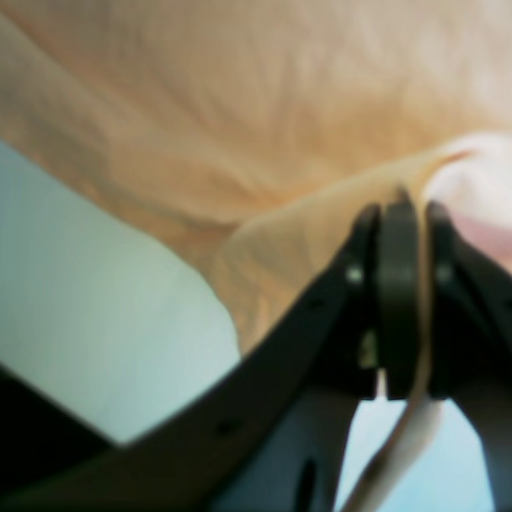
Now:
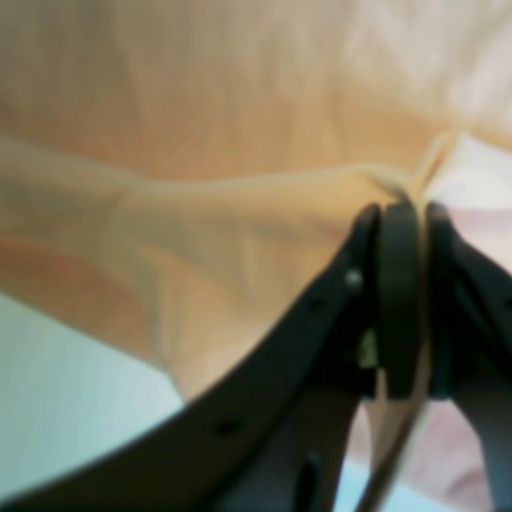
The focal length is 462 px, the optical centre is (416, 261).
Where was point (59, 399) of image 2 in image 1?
[318, 88]
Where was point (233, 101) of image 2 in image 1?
out of view
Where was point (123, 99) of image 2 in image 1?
out of view
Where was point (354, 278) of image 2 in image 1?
on the gripper
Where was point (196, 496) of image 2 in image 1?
on the gripper
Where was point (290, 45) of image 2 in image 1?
out of view
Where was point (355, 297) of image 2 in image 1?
on the gripper
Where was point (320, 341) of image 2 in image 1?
on the gripper
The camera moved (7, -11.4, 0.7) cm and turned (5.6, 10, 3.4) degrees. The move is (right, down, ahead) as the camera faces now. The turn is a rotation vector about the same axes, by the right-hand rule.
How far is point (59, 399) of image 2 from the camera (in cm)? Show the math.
Same point in image 1: (318, 88)
Lens distortion: small
Without the rotation = (318, 88) rotated by (-5.6, -10, -3.4) degrees = (225, 138)
Disparity in y = 138 - 399 = -261 px
Pixels from centre = 138 - 261 = -123 px
Depth = (focal length * move down - pixels from centre * move ahead) / disparity = (462 * (-11.4) - (-123) * 0.7) / (-261) = (-5266.8 - (-86.1)) / (-261) = -5180.7 / (-261) = 19.8 cm
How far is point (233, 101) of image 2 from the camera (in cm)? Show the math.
Same point in image 1: out of view, so can't triangulate
Depth ~ 21.3 cm
